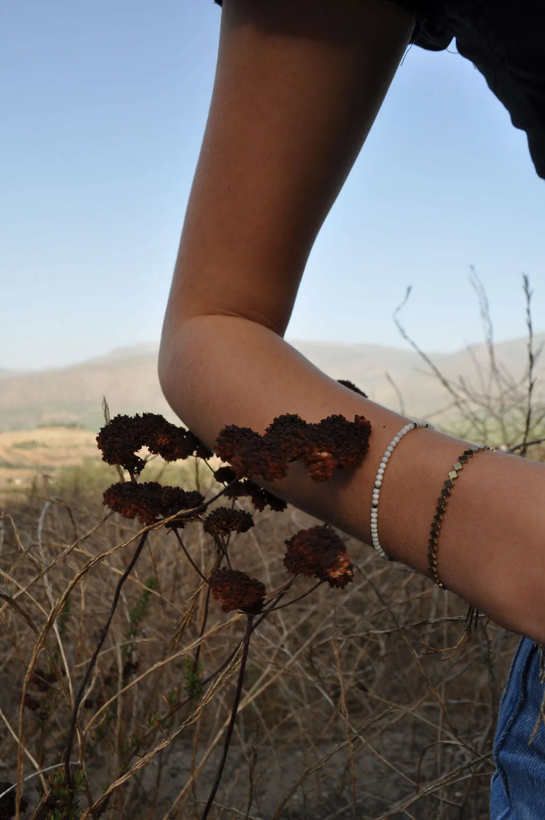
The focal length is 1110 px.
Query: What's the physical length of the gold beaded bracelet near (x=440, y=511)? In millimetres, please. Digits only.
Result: 62
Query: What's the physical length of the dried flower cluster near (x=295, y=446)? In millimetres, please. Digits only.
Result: 68
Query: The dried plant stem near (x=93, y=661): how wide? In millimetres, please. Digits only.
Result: 3
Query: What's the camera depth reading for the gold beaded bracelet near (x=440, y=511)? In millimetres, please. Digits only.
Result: 505
